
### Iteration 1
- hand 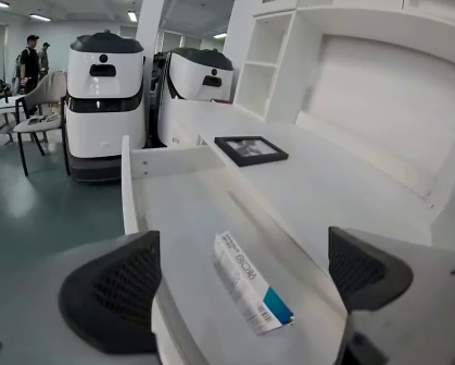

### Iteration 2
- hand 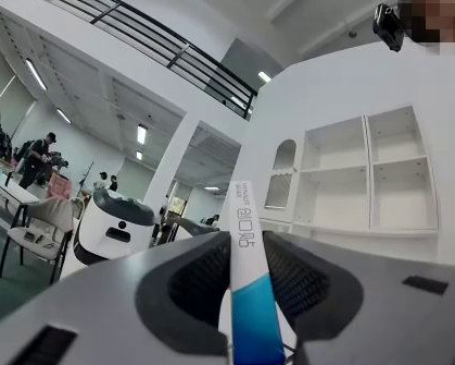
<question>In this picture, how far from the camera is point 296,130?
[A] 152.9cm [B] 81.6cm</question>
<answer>A</answer>
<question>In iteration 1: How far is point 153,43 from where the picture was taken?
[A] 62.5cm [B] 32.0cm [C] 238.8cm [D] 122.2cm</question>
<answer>D</answer>
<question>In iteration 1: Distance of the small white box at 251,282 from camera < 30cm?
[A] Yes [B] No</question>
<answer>A</answer>
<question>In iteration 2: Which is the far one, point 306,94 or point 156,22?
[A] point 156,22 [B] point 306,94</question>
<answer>A</answer>
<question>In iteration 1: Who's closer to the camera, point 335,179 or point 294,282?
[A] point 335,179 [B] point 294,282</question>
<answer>B</answer>
